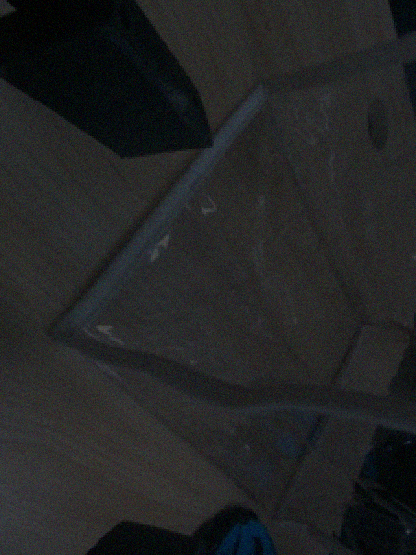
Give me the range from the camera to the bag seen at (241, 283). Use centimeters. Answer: Close to 24.8cm.
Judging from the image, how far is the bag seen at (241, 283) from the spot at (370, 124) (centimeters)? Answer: Just about 23.1cm.
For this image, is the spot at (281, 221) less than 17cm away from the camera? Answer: nope
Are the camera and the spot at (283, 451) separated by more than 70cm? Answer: nope
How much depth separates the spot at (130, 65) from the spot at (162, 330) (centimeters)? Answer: Looks like 14.2cm.
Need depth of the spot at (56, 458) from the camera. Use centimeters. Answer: Depth: 16.6cm.
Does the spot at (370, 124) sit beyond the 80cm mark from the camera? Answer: nope
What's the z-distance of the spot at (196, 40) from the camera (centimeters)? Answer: Maybe 21.6cm.
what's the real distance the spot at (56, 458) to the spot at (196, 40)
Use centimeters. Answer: Roughly 22.8cm.
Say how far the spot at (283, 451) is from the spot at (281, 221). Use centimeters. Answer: About 17.9cm, straight-line.
